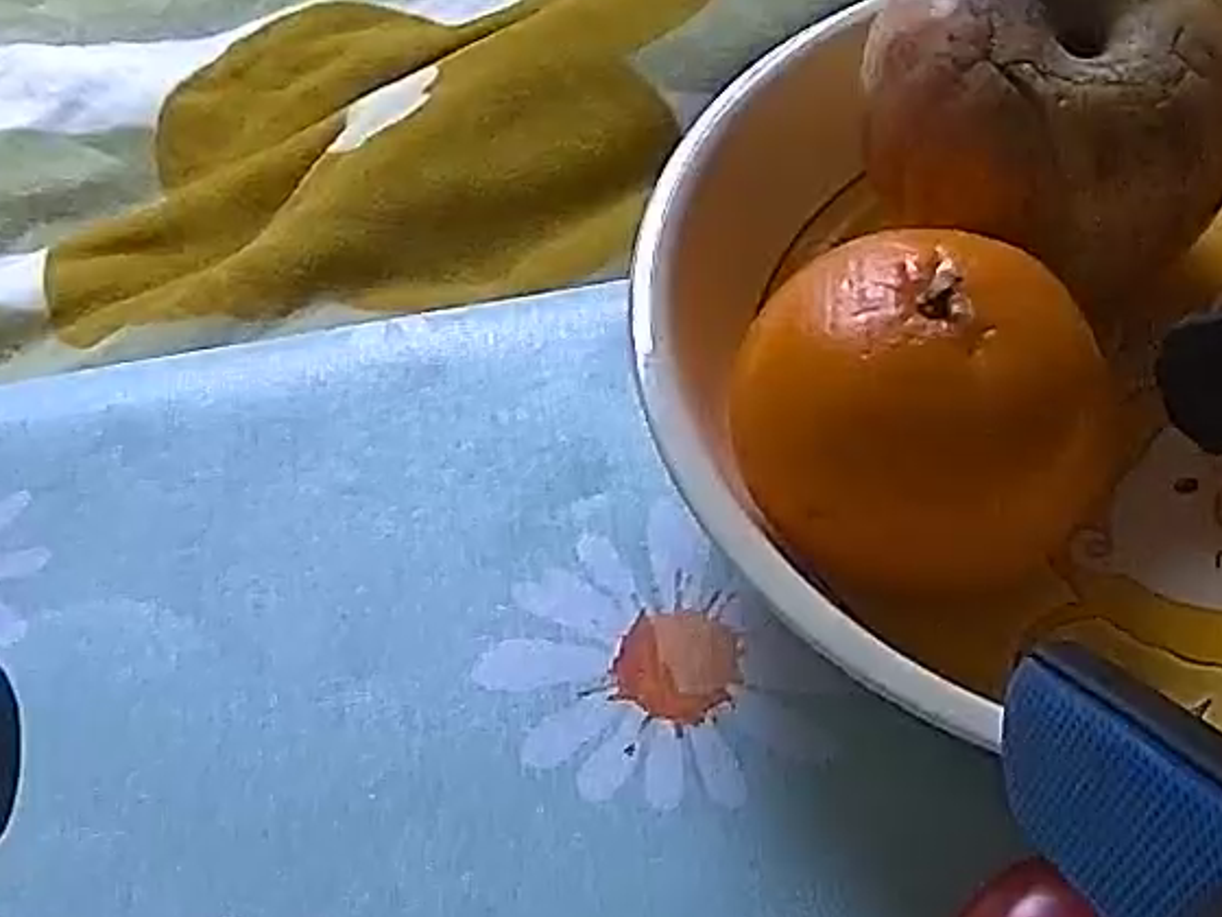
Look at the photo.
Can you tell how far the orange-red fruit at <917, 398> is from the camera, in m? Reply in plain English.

The distance between the camera and the orange-red fruit at <917, 398> comes out to 0.234m.

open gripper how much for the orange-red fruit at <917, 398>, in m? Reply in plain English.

To fit around the orange-red fruit at <917, 398>, the fingers should spread 0.058m.

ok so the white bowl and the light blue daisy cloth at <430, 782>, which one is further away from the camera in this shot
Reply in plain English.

Of the pair the white bowl and the light blue daisy cloth at <430, 782>, the one farther out is the white bowl.

